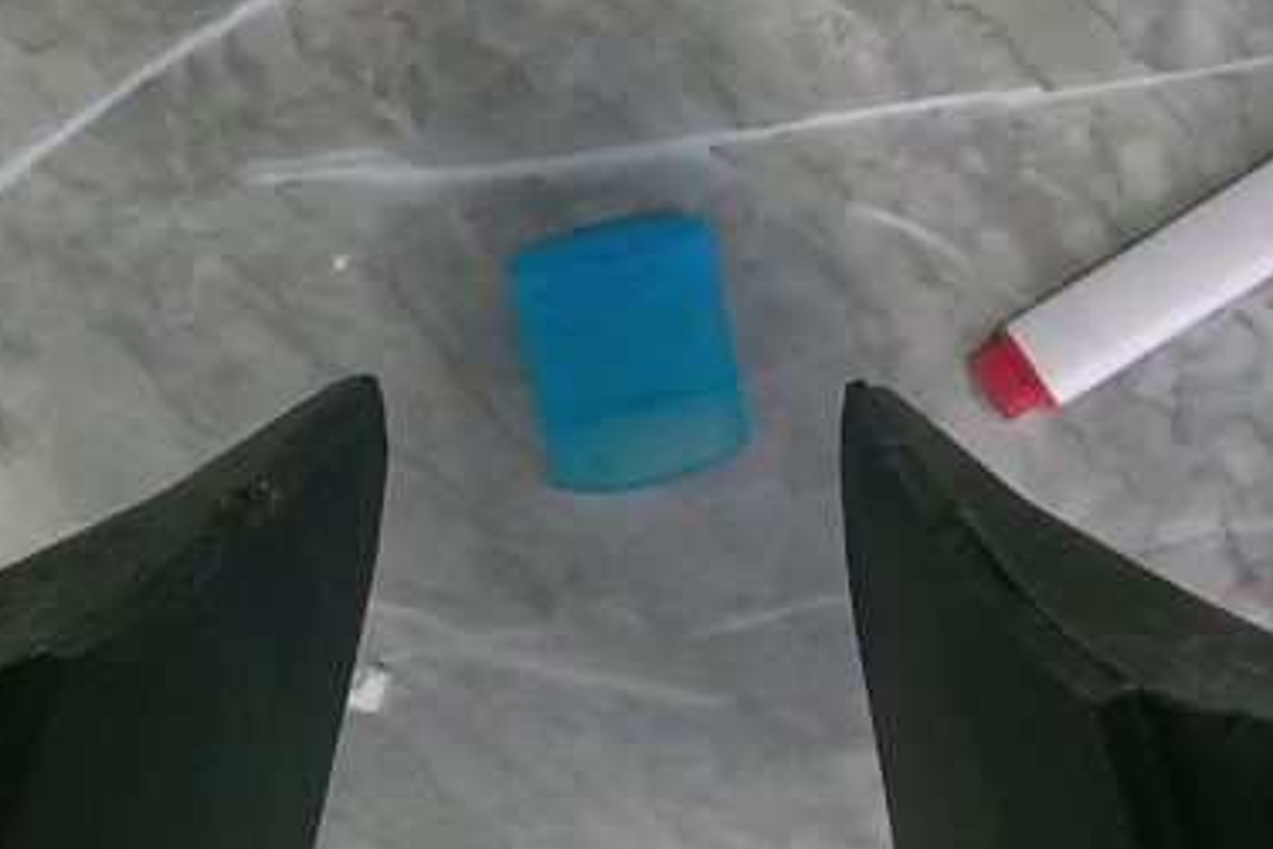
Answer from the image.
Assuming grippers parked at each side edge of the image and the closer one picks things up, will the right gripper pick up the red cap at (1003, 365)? Yes.
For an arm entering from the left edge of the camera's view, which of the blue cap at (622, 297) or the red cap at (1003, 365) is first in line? The blue cap.
